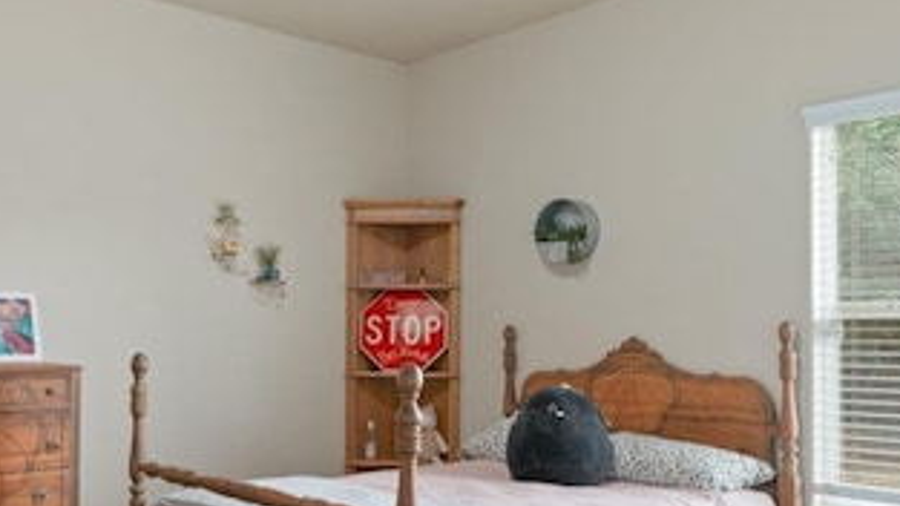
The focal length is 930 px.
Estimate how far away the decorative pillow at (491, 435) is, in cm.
427.7
